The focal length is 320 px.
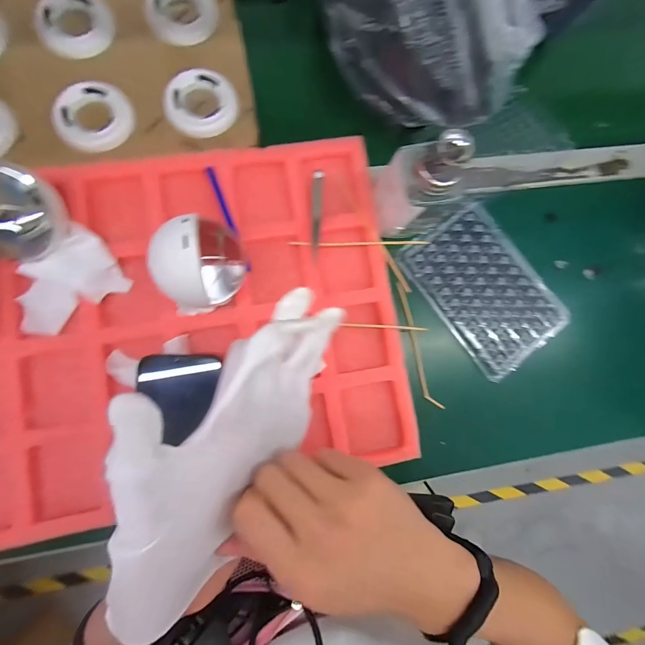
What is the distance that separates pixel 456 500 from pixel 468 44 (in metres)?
1.19

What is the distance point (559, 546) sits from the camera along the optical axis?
3.621 feet

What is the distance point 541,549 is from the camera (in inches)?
43.22

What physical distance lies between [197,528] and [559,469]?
1410 mm

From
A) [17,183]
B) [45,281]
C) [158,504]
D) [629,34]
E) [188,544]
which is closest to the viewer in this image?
[158,504]

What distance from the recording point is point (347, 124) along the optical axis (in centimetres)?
38.8

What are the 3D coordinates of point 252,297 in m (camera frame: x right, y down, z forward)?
(-0.068, -0.024, 0.309)

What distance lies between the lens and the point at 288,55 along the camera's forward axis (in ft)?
1.33

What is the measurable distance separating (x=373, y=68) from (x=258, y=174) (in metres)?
0.15

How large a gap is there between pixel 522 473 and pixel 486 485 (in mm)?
145

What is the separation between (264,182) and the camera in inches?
12.55

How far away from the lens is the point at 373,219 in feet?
1.06

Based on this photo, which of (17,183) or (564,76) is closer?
(17,183)

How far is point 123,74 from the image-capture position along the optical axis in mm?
374

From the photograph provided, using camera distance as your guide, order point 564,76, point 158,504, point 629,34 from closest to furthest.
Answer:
point 158,504 → point 629,34 → point 564,76

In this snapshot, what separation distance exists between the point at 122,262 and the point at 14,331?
11.4 cm

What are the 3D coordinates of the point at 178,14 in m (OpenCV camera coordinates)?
(-0.152, -0.327, 0.338)

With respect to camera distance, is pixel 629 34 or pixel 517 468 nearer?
pixel 629 34

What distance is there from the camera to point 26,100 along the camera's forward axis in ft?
1.07

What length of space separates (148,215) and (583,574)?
1.63 metres

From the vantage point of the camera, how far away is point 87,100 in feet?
1.04

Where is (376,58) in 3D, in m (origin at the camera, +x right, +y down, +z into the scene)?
(0.051, -0.250, 0.302)

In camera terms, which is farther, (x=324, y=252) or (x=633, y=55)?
(x=633, y=55)
